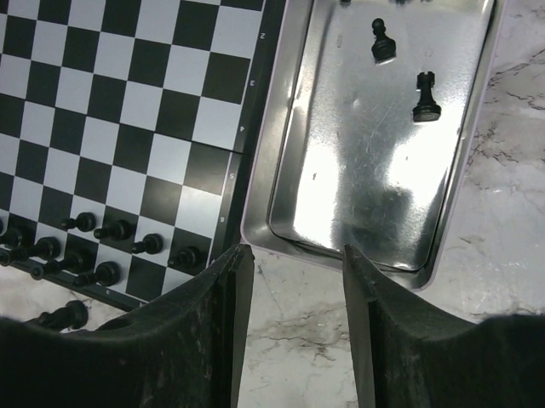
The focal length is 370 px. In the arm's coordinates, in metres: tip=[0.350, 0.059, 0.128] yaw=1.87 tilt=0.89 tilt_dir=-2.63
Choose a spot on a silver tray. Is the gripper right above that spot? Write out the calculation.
Silver tray: at (355, 170)
Going straight down, the gripper lands at: (342, 232)
Error right in the picture ~ 0.010 m
Error up in the picture ~ 0.042 m
Picture right, in the arm's axes = (cos(yaw), sin(yaw)) = (cos(1.87), sin(1.87)) = (-0.295, 0.956)
Picture up, in the arm's axes = (-sin(yaw), cos(yaw)) = (-0.956, -0.295)
Move = error right * picture right + error up * picture up = 0.010 * (-0.295, 0.956) + 0.042 * (-0.956, -0.295) = (-0.043, -0.003) m
Target = tip + move = (0.350, 0.059) + (-0.043, -0.003) = (0.307, 0.056) m
Distance to move = sqrt((-0.043)**2 + (-0.003)**2) = 0.043 m
Lined up (within 0.02 m)? 0.043 >= 0.02, so no
